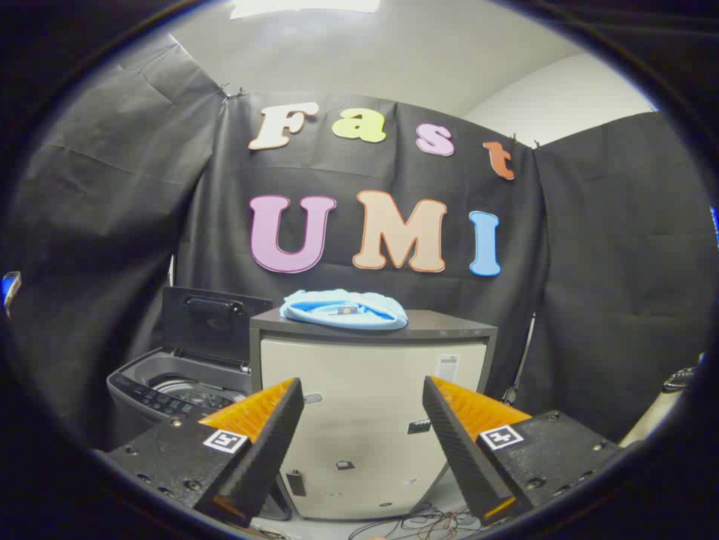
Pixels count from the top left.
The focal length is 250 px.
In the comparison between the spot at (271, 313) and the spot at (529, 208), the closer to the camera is the spot at (271, 313).
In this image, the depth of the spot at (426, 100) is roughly 1414 mm.
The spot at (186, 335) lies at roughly 522 mm from the camera.
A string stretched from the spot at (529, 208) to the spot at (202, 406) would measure 1339 mm.
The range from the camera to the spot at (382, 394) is 301 mm.
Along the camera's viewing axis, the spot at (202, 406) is 321 mm out.
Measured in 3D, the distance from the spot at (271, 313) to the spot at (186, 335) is 386 mm.
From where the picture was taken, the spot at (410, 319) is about 447 mm away.
